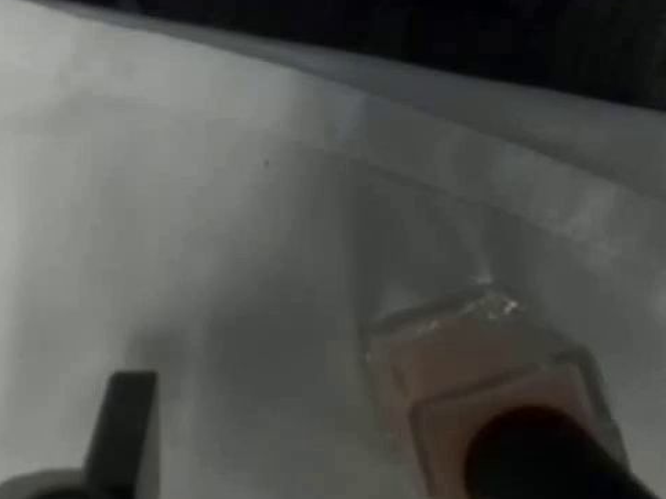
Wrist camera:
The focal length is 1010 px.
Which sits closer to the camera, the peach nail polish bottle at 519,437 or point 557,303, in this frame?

peach nail polish bottle at 519,437

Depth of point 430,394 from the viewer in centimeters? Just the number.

14.0

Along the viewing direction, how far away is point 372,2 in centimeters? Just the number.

105.5

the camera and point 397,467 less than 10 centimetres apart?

Nope.

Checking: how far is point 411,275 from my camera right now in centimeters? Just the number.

17.7

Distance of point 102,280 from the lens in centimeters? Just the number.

17.1

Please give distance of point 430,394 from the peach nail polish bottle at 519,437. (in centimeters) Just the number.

1.5

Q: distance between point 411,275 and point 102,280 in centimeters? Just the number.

5.3

